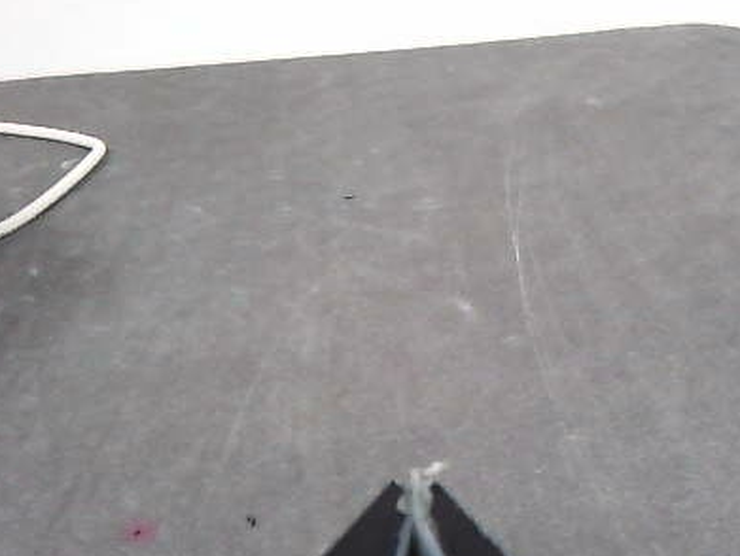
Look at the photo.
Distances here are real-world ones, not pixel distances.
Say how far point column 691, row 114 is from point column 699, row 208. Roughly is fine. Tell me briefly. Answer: Roughly 149 mm in a straight line.
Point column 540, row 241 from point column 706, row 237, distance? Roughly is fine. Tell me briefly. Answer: ~85 mm
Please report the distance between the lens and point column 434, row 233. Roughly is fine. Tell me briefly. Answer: About 452 mm from the camera.
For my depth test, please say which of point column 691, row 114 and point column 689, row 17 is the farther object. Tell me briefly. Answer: Point column 689, row 17, I'd say.
